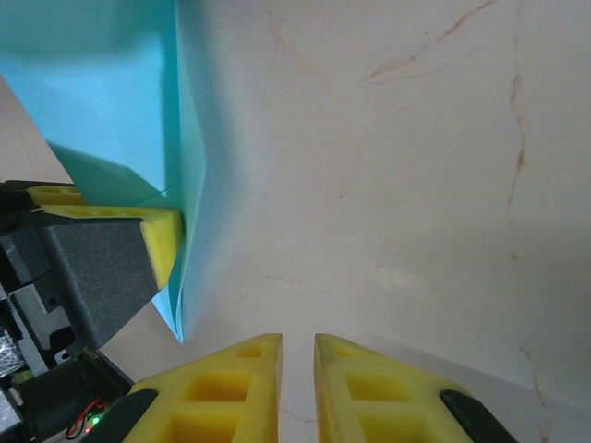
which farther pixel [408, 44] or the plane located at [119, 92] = plane located at [119, 92]
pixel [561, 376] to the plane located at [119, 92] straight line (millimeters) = 175
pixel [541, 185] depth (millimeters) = 79
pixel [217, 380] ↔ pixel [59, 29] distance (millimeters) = 138
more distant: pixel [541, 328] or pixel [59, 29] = pixel [59, 29]
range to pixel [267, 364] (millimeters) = 74
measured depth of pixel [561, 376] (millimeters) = 86
